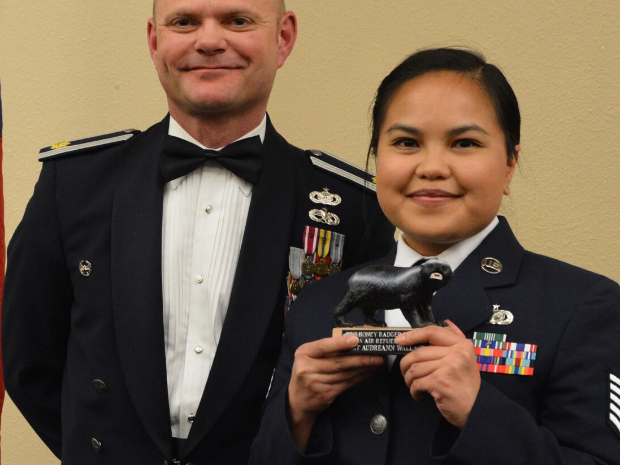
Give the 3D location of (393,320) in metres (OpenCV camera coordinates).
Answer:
(0.12, 0.12, 1.48)

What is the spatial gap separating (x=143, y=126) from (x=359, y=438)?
1572 mm

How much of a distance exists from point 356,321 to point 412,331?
16cm

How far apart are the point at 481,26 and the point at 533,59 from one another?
144mm

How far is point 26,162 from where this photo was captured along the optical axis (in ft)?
9.21

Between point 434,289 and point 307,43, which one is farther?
point 307,43

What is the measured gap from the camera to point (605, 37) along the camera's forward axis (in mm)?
2400

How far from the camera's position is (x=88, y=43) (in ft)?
9.08

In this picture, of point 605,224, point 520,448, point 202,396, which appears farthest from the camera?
point 605,224

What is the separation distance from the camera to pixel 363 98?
2557 mm

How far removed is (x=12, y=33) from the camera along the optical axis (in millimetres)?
2786

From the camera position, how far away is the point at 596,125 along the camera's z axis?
2.40 metres

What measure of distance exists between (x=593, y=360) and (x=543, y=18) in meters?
1.28

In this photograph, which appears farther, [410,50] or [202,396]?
[410,50]

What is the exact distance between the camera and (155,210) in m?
1.82

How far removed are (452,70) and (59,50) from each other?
62.4 inches

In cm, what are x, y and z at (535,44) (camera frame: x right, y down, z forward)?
(52, -44, 243)

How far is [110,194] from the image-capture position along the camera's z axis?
74.6 inches

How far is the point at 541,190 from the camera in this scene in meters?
2.43

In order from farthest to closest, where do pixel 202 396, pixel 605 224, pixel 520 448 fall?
pixel 605 224 → pixel 202 396 → pixel 520 448

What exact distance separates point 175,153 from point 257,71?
0.20m

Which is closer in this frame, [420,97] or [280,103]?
[420,97]

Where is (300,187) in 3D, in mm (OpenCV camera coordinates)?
(-17, -82, 1915)
